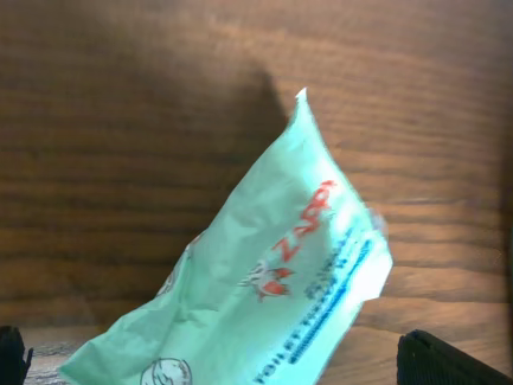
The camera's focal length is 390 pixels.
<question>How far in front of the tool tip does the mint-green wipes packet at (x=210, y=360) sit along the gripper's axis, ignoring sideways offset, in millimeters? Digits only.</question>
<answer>7</answer>
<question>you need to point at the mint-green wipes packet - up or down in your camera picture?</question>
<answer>down</answer>
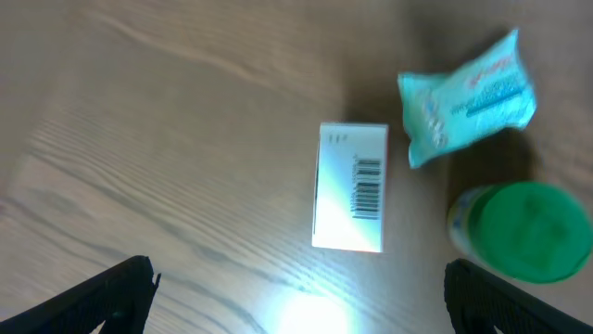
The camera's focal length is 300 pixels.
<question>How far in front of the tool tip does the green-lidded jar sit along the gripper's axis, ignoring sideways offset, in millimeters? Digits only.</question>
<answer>89</answer>
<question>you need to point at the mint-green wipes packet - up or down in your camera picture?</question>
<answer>up</answer>
